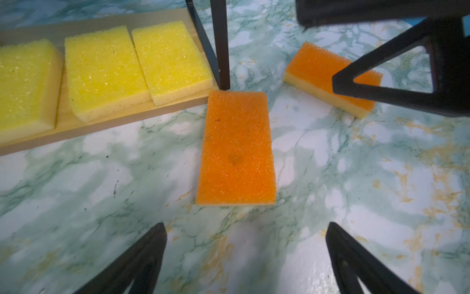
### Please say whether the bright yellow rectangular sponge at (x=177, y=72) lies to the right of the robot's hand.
nope

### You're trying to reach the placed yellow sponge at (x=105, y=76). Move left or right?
left

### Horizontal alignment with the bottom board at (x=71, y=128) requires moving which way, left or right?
left

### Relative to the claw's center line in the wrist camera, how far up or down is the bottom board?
up: 2.0 centimeters

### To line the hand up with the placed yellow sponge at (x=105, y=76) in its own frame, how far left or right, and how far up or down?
left: 14.7 centimeters / up: 6.3 centimeters

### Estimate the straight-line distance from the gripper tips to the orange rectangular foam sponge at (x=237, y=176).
5.5 centimeters

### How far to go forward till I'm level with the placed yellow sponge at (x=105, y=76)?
12.3 centimeters

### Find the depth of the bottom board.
16.8 centimeters

